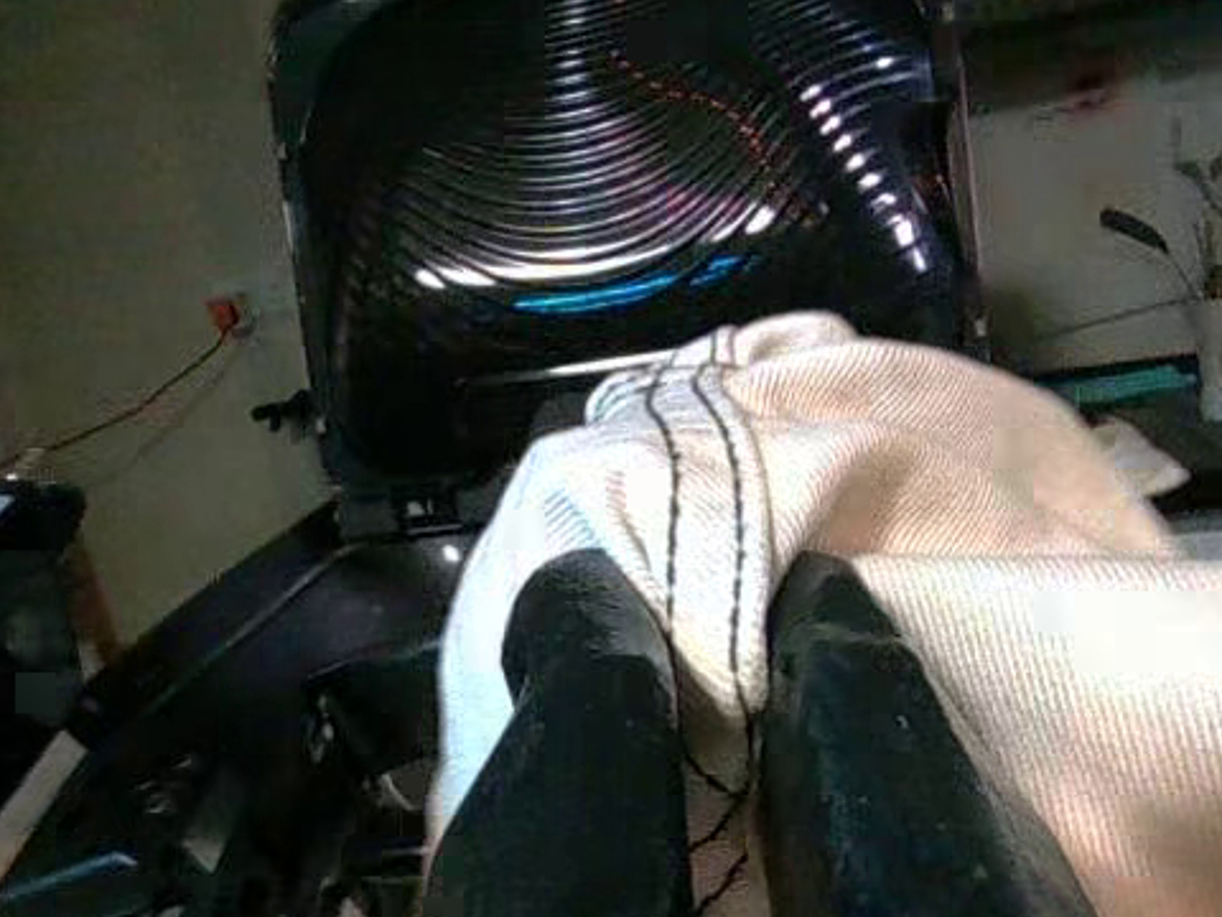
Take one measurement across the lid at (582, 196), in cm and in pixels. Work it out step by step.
Actual size ~ 42.1 cm
Opposite edges: (291, 236), (962, 145)
Size in pixels = sqrt((962 - 291)**2 + (236 - 145)**2) = 677 px
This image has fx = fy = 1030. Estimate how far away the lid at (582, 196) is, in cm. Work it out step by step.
Distance from the camera = focal length * actual size / size in pixels = 1030 * 42.1 / 677 = 64.1 cm
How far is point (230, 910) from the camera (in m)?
0.15
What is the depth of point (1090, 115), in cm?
100.4
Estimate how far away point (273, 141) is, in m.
0.66
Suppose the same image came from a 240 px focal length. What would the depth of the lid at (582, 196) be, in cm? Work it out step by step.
Distance from the camera = focal length * actual size / size in pixels = 240 * 42.1 / 677 = 14.9 cm
